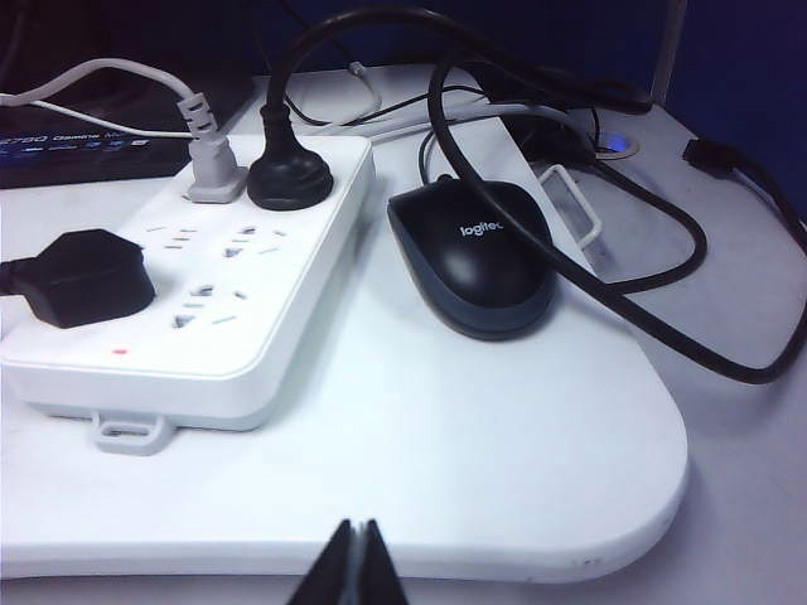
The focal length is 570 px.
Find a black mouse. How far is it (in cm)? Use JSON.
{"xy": [474, 252], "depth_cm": 21.3}
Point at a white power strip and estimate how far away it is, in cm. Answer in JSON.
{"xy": [191, 303], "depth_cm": 19.5}
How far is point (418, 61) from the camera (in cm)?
52.9
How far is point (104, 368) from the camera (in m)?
0.173
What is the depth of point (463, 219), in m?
0.224
